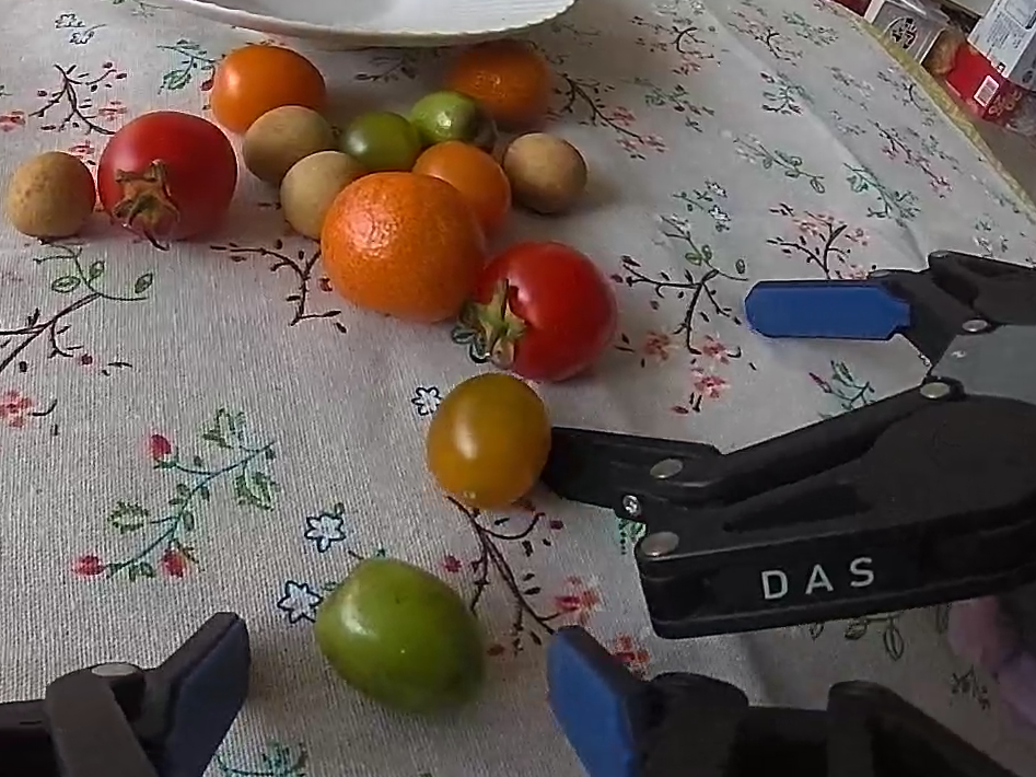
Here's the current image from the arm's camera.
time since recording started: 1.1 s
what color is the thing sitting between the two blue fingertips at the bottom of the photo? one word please green
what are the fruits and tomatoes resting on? they're resting on a light tablecloth with a floral pattern.
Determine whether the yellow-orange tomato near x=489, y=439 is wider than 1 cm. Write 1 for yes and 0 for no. 1
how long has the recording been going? 1.1 seconds
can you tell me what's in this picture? black grippers with blue tips are near a bunch of round fruits and tomatoes on a floral tablecloth, with part of a white plate behind them.
